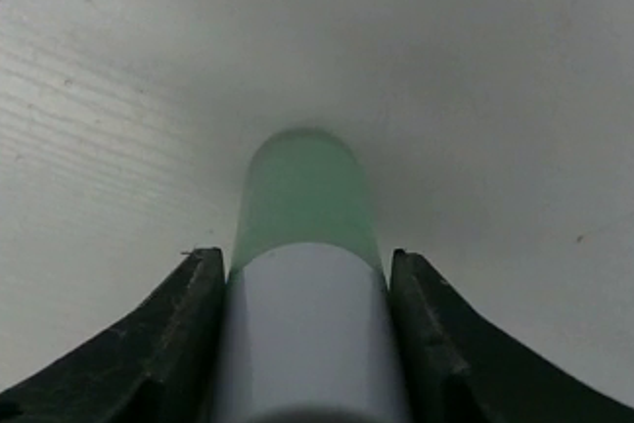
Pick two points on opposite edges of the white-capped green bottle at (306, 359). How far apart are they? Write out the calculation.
Physical span ≈ 2.6 cm
Endpoints: (221, 347), (399, 373)
Span in pixels = √((399 − 221)² + (373 − 347)²) = 180 px
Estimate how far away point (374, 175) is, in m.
0.21
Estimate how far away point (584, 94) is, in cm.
20.4
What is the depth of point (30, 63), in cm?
18.8
